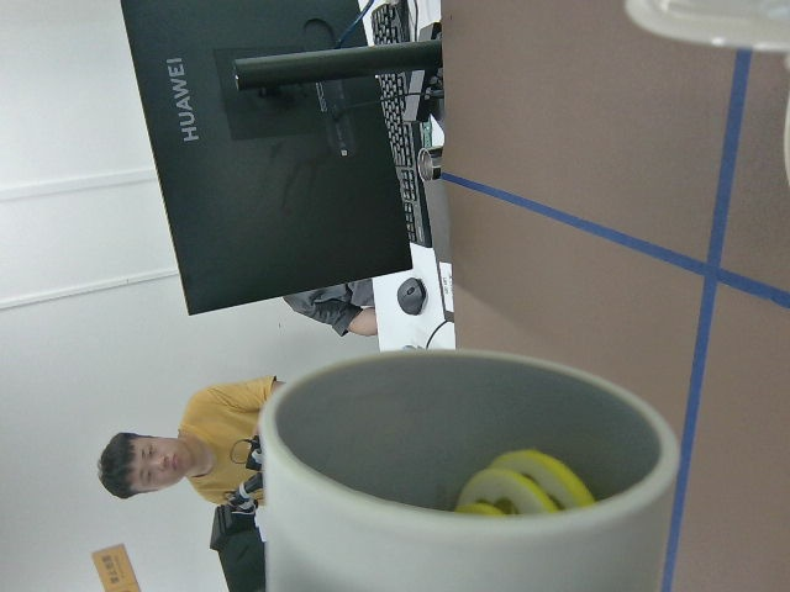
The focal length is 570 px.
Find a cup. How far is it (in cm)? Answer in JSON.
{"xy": [374, 440], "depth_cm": 15.1}
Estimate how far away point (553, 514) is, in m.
0.09
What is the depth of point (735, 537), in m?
0.42
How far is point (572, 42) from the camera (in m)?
0.47
